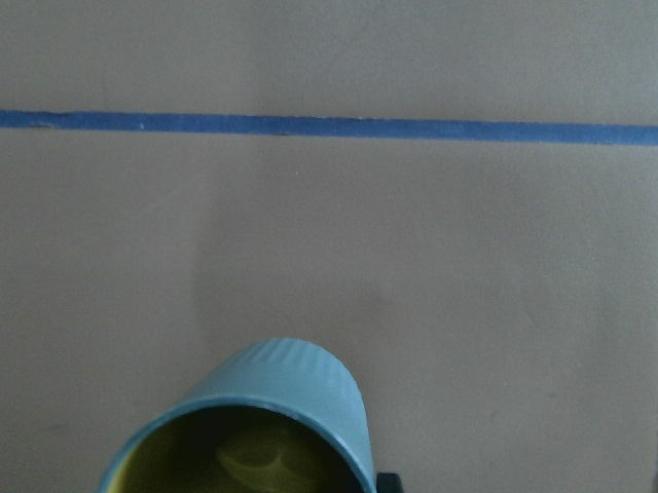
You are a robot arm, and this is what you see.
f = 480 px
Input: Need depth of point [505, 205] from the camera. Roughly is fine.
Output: Around 25 cm
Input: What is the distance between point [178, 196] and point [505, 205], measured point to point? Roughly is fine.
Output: Around 18 cm
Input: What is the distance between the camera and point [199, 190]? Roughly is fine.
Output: Around 26 cm
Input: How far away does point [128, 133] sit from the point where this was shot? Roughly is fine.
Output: Around 26 cm
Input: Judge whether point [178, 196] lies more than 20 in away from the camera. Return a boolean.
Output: False
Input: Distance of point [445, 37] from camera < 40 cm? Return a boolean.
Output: True
